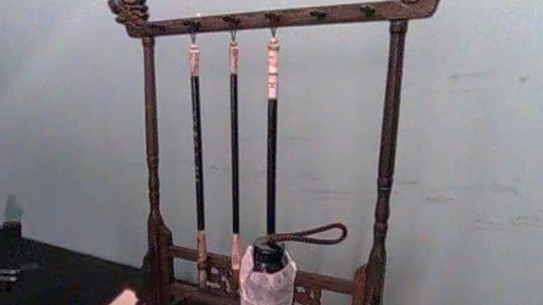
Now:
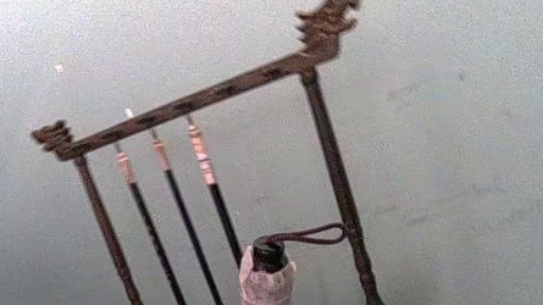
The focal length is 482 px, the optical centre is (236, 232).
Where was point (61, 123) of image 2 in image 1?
[142, 0]
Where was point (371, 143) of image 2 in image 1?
[418, 116]
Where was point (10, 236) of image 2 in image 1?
[34, 102]
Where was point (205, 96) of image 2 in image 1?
[295, 16]
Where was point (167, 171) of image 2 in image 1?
[233, 74]
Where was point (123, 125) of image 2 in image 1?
[204, 19]
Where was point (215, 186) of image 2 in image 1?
[275, 101]
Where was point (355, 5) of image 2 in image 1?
out of view
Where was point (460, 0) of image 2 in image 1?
out of view
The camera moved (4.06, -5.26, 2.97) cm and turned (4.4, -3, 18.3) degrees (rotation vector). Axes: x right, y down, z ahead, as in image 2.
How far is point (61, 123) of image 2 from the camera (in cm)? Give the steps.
In image 1: (142, 0)
Lens distortion: small
With the camera's turn undone = (142, 0) rotated by (-4.4, 3, -18.3) degrees = (111, 81)
Parallax in x = 111 - 61 = 50 px
Pixels from centre = 111 - 236 = -125 px
Depth = (focal length * move right - pixels from centre * move ahead) / parallax = (482 * 4.06 - (-125) * 2.97) / 50 = (1956.92 - (-371.25)) / 50 = 2328.17 / 50 = 46.6 cm
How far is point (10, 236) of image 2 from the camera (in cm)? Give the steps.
In image 1: (34, 102)
Lens distortion: small
With the camera's turn undone = (34, 102) rotated by (-4.4, 3, -18.3) degrees = (41, 206)
Parallax in x = 41 - 10 = 31 px
Pixels from centre = 41 - 236 = -195 px
Depth = (focal length * move right - pixels from centre * move ahead) / parallax = (482 * 4.06 - (-195) * 2.97) / 31 = (1956.92 - (-579.15)) / 31 = 2536.07 / 31 = 81.8 cm
